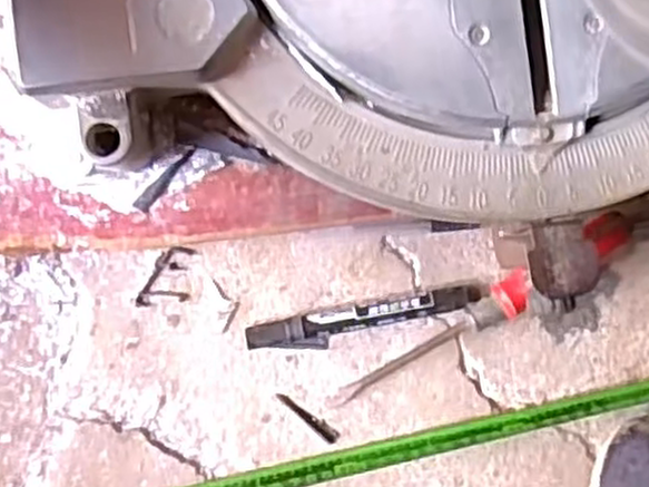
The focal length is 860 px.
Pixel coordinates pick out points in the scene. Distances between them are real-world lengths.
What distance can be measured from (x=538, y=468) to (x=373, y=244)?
0.548ft

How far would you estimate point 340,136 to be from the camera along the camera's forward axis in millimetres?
413

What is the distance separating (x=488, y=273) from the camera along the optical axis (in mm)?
512

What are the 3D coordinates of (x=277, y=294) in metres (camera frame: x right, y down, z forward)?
(-0.026, 0.028, 0.502)

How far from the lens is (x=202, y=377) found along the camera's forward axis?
50.2 centimetres

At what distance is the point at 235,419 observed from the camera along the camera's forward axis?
20.00 inches

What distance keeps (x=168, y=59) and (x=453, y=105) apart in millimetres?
132

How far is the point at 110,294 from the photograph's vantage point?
1.611ft

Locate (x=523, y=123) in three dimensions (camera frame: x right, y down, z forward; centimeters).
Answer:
(9.4, -5.8, 40.1)

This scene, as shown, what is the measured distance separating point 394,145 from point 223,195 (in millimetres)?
105

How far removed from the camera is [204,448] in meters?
0.508

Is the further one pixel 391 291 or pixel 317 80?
pixel 391 291

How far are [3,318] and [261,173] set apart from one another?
0.547 ft

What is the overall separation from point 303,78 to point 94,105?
0.098m

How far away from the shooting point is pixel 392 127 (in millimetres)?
415

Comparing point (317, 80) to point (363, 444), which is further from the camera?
point (363, 444)

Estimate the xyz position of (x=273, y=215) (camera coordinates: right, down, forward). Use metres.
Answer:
(-0.027, -0.016, 0.467)

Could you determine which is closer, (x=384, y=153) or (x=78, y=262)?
(x=384, y=153)

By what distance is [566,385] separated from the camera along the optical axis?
524mm

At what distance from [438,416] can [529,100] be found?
20.7cm

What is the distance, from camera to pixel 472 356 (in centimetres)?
51.7
